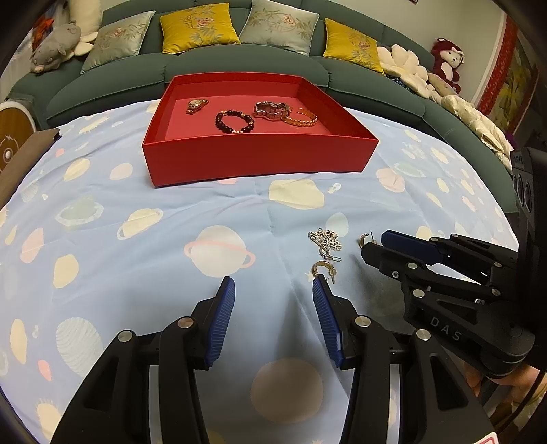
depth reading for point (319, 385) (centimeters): 10.7
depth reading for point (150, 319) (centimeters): 11.3
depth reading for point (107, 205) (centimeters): 15.6
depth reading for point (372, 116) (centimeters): 39.0
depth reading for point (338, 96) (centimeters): 79.8
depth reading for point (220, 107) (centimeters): 28.8
